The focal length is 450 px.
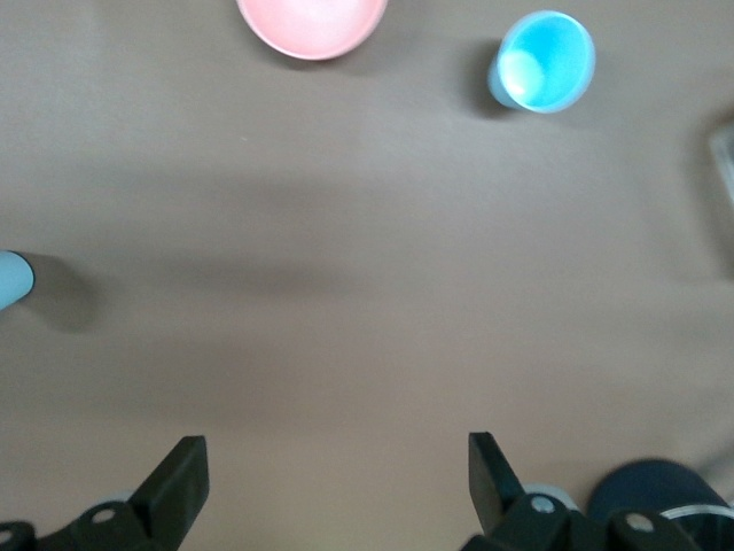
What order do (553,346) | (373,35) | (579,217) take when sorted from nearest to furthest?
(373,35)
(579,217)
(553,346)

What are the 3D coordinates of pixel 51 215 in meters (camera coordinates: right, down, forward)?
(-0.356, -0.069, 0.490)

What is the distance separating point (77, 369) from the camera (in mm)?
541

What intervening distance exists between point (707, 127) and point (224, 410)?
62.6cm

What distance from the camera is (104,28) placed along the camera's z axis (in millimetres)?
439

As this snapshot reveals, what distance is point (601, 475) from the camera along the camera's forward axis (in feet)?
1.857

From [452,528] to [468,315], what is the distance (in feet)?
0.993

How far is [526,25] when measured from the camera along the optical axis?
0.379m

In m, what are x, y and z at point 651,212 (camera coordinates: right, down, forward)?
(0.308, -0.070, 0.480)

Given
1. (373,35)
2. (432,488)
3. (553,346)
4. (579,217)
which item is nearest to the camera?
(373,35)

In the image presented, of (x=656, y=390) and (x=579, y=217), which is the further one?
(x=656, y=390)

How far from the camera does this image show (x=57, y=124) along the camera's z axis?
1.523ft

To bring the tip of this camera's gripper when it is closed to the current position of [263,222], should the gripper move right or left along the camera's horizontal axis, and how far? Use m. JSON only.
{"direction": "left", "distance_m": 0.107}

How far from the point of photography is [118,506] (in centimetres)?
10.7

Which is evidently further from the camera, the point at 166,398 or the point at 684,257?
the point at 166,398

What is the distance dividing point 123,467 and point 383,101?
560 millimetres

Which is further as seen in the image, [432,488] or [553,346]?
[432,488]

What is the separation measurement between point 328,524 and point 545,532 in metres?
0.577

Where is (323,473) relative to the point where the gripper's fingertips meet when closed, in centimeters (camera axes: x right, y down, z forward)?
(-4.9, 19.4, 40.8)

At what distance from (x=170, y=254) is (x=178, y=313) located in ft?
0.235

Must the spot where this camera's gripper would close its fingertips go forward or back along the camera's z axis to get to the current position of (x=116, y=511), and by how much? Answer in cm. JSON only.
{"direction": "back", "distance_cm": 5.9}

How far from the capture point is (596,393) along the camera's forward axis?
0.538m

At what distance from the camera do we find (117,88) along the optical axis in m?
0.454

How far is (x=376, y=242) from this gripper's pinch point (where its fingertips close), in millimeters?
344

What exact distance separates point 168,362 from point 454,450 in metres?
0.372

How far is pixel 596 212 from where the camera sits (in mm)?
482

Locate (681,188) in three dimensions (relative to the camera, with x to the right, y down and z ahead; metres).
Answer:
(0.334, -0.095, 0.471)
